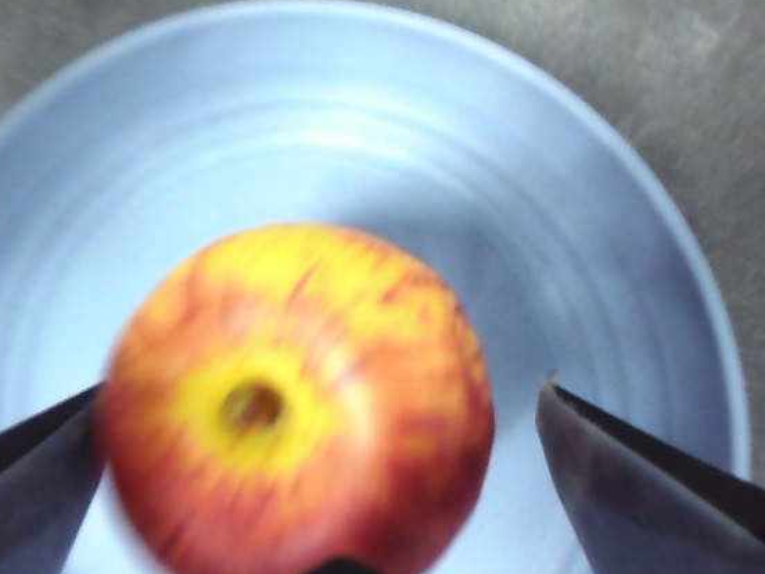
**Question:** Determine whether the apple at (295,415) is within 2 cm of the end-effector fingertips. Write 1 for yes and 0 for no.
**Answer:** 0

